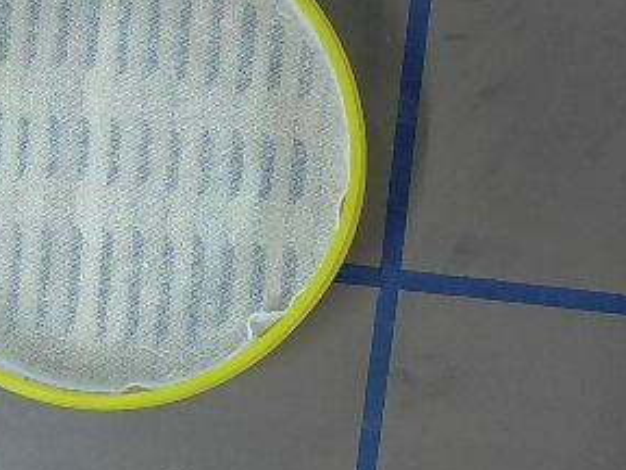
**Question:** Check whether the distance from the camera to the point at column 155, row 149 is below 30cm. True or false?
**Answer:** False

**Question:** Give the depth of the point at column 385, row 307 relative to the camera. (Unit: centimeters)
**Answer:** 49.0cm

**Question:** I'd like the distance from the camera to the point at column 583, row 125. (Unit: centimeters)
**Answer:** 49.0cm

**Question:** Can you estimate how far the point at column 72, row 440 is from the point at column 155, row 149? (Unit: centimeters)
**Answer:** 15.0cm

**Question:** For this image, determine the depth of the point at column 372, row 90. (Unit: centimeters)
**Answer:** 48.8cm

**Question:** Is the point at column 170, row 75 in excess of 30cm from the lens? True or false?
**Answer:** True

